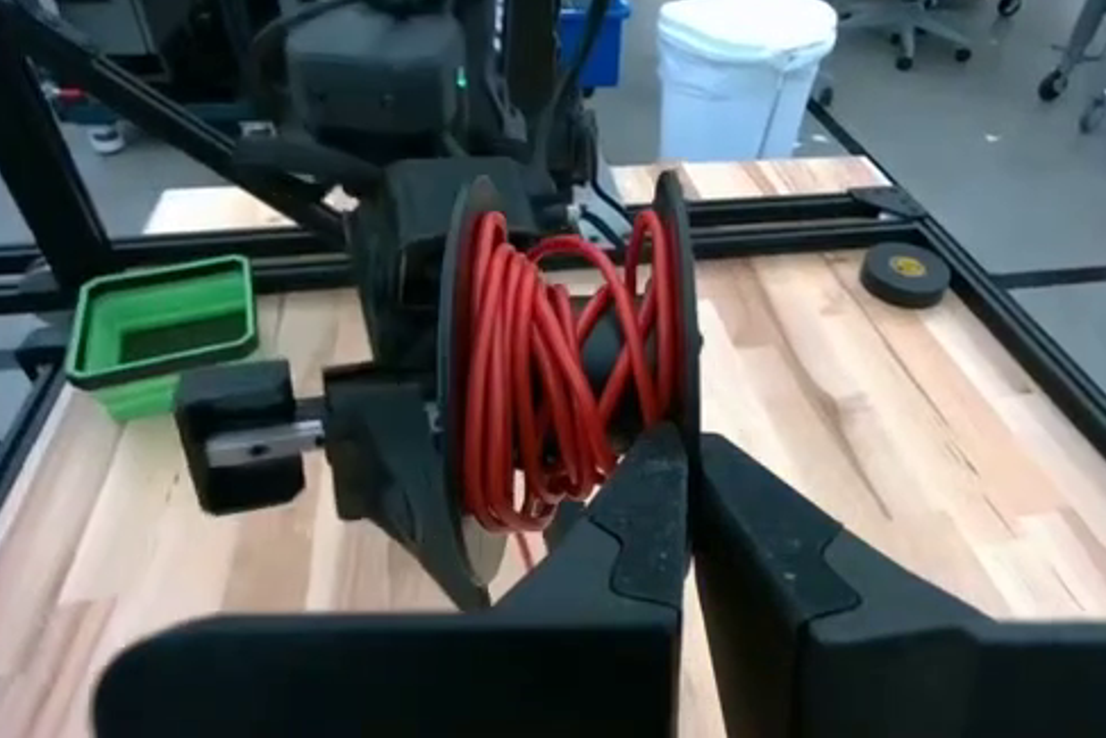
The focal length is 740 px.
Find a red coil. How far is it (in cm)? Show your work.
Location: (528, 332)
Opposite edges: (466, 373), (675, 370)
Size in pixels = sqrt((675 - 466)^2 + (373 - 370)^2) = 209 px
True size: about 3.4 cm
Depth = focal length * true size / size in pixels = 740 * 3.4 / 209 = 12.0 cm
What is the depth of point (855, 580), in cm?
6.4
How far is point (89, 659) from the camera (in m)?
0.372
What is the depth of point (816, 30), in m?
1.701
